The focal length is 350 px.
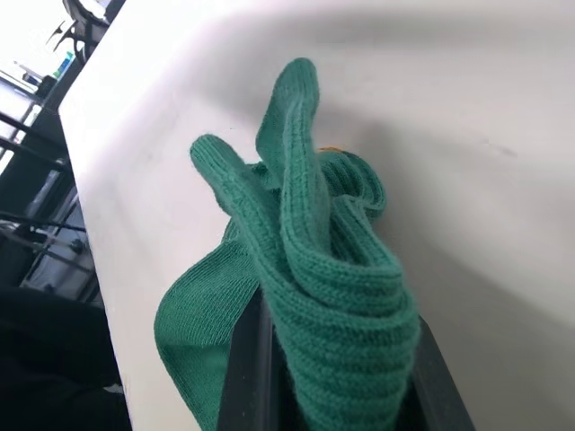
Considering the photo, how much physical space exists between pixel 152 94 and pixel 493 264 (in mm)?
298

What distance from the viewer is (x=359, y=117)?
13.6 centimetres

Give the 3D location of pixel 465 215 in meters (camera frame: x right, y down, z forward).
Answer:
(0.049, 0.000, 0.096)

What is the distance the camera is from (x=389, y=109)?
0.128 meters

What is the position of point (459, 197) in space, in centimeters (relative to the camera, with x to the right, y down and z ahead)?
(4.9, -0.4, 9.9)

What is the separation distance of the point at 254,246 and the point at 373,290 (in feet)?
0.069

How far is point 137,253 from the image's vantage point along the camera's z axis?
8.16 inches

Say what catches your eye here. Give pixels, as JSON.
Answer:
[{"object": "pale tabletop", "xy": [503, 108]}]

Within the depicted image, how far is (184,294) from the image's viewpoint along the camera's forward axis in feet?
0.357

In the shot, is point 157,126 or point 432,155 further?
point 157,126

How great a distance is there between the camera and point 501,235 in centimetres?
8.9

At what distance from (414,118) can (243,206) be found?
0.267 ft

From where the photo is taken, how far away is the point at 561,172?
0.086 m

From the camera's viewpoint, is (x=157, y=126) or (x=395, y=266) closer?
(x=395, y=266)

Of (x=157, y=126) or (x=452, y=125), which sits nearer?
(x=452, y=125)

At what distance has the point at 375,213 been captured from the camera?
10.3 cm

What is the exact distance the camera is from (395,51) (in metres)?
0.138
